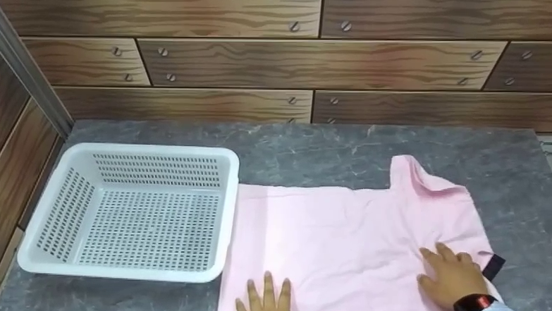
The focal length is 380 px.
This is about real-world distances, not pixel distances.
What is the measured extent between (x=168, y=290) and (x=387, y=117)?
0.606 metres

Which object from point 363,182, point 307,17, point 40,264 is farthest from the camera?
point 363,182

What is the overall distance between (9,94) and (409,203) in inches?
33.05

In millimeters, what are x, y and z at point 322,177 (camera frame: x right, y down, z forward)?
(101, 49, 829)

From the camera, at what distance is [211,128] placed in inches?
35.99

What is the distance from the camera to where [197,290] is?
0.685 meters

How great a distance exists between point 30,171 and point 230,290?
0.526 metres

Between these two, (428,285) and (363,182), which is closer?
(428,285)

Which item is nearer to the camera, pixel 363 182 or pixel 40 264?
pixel 40 264

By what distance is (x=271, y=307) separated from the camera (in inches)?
24.58

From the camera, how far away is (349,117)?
904 mm

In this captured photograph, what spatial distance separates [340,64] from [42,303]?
28.49 inches

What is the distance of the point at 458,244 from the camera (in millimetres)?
717

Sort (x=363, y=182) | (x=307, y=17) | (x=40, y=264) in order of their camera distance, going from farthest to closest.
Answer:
(x=363, y=182) → (x=307, y=17) → (x=40, y=264)

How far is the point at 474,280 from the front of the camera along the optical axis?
61.3cm

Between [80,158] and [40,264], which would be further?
[80,158]

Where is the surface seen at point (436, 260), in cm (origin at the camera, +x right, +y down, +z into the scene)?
(28.3, 18.6, 67.0)

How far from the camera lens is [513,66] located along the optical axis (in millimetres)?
780

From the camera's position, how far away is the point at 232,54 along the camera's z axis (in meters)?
0.777

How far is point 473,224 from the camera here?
2.454 ft

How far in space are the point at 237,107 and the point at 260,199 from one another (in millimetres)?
233

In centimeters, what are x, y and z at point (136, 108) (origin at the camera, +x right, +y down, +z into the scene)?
(-33.1, -11.0, 91.5)

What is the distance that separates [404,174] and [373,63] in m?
0.241
